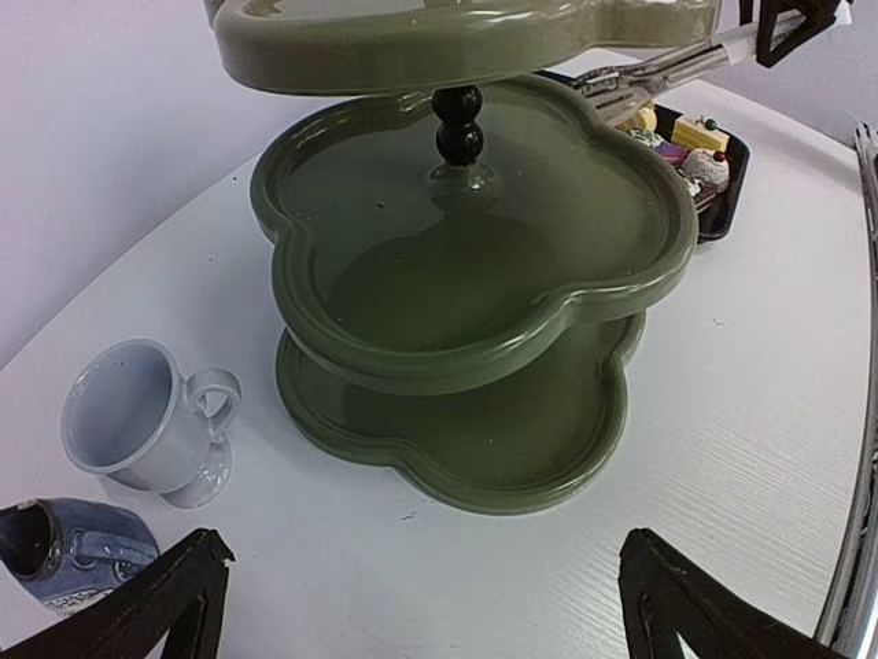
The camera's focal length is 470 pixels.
Q1. After spinning the image half a turn, is the cup on the right-hand side?
A1. yes

Q2. If you stood behind the camera looking the way it points, which hand would be on the side of the cup: left or right?
A2. left

